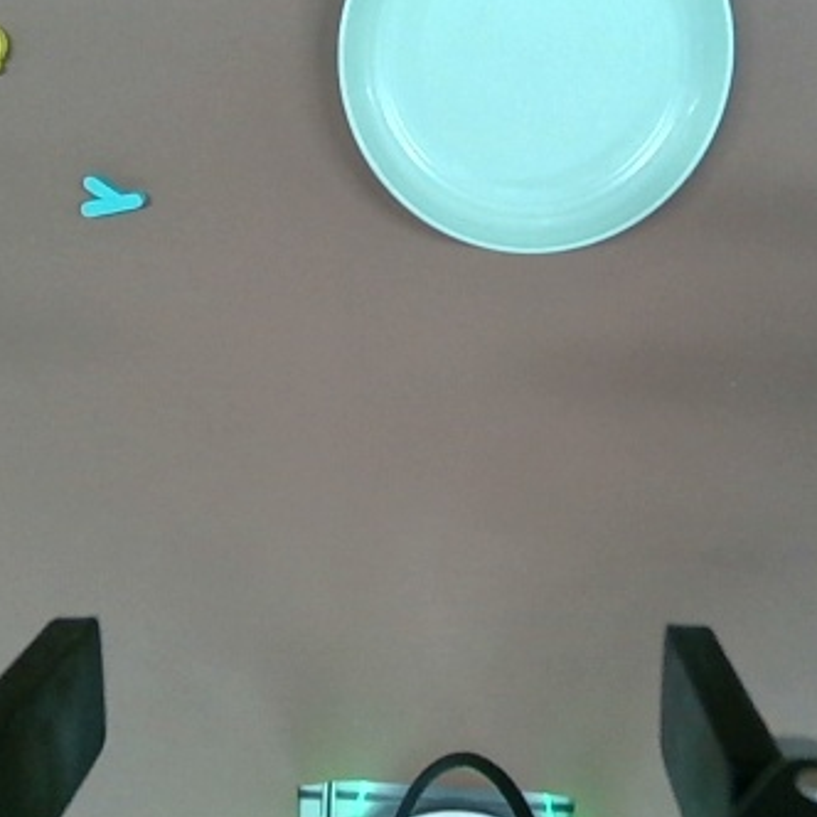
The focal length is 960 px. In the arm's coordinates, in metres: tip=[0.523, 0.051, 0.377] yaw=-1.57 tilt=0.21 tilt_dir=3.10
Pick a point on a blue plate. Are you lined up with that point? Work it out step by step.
Blue plate: at (537, 25)
Where the gripper would land: (432, 195)
Offset right in the image: about 0.056 m
Offset up in the image: about 0.087 m
Image right, in the arm's axes = (cos(yaw), sin(yaw)) = (cos(-1.57), sin(-1.57)) = (0.001, -1.000)
Image up, in the arm's axes = (-sin(yaw), cos(yaw)) = (1.000, 0.001)
Move = offset right * image right + offset up * image up = 0.056 * (0.001, -1.000) + 0.087 * (1.000, 0.001) = (0.087, -0.056) m
Target = tip + move = (0.523, 0.051) + (0.087, -0.056) = (0.610, -0.005) m
Length of the move = sqrt(0.087^2 + (-0.056)^2) = 0.103 m
Lined up (within 0.02 m)? 0.103 >= 0.02, so no
